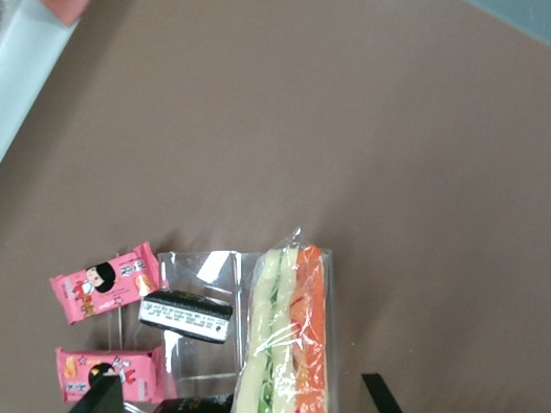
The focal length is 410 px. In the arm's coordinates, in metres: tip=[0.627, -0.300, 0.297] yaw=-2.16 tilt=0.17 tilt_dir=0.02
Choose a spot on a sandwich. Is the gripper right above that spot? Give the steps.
Sandwich: at (287, 349)
Where the gripper would land: (272, 324)
Offset right in the image: about 0.010 m
Offset up in the image: about -0.013 m
Image right, in the arm's axes = (cos(yaw), sin(yaw)) = (cos(-2.16), sin(-2.16)) = (-0.556, -0.831)
Image up, in the arm's axes = (-sin(yaw), cos(yaw)) = (0.831, -0.556)
Move = offset right * image right + offset up * image up = 0.010 * (-0.556, -0.831) + (-0.013) * (0.831, -0.556) = (-0.016, -0.001) m
Target = tip + move = (0.627, -0.300) + (-0.016, -0.001) = (0.611, -0.301) m
Distance to move = sqrt((-0.016)^2 + (-0.001)^2) = 0.016 m
Lined up (within 0.02 m)? 0.016 < 0.02, so yes
